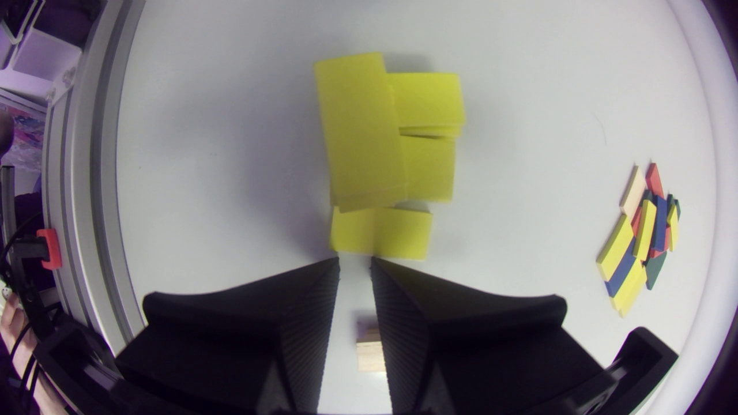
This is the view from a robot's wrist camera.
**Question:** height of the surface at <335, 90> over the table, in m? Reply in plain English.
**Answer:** The surface at <335, 90> is 0.042 m above the table.

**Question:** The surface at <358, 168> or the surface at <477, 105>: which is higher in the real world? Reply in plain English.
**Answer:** Of the surface at <358, 168> and the surface at <477, 105>, the surface at <358, 168> is higher.

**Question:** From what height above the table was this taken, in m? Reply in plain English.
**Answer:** The camera is 0.114 m above the table.

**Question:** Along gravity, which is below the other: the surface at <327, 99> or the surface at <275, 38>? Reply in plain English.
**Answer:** The one that's lower is the surface at <275, 38>.

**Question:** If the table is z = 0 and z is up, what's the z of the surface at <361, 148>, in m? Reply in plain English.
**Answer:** Measured up from the table, the surface at <361, 148> is at 0.042 m.

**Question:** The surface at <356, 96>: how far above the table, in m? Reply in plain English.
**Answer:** The surface at <356, 96> is 0.042 m above the table.

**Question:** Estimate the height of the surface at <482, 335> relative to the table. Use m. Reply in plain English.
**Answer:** Measured up from the table, the surface at <482, 335> is at 0.068 m.

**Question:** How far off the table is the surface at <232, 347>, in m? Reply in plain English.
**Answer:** Measured up from the table, the surface at <232, 347> is at 0.070 m.

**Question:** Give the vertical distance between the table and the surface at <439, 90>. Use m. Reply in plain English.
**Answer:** Relative to the table, the height of the surface at <439, 90> is 0.024 m.

